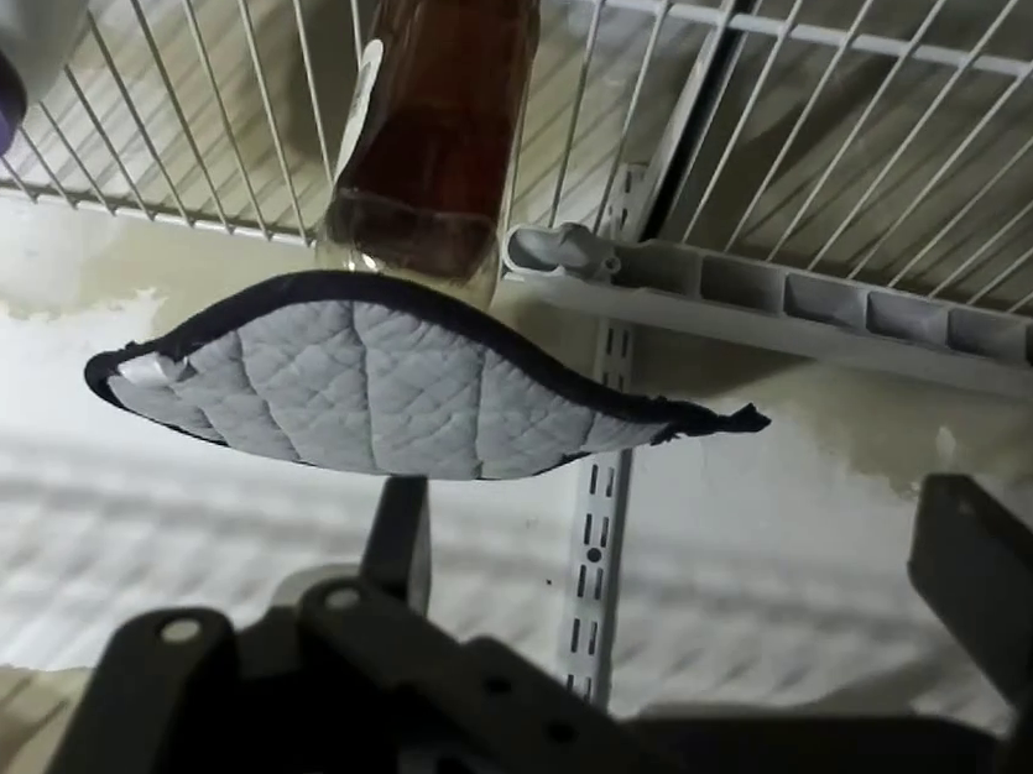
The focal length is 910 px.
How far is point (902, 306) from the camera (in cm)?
53.2
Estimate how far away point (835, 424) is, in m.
0.601
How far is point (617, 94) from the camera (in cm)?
42.3
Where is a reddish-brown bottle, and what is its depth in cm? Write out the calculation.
Position in the image: (450, 92)
Edge pixels: (355, 97), (515, 133)
Apparent size = sqrt((515 - 355)^2 + (133 - 97)^2) = 164 px
True size ≈ 6.3 cm
Distance from the camera = focal length * true size / apparent size = 910 * 6.3 / 164 = 35.0 cm
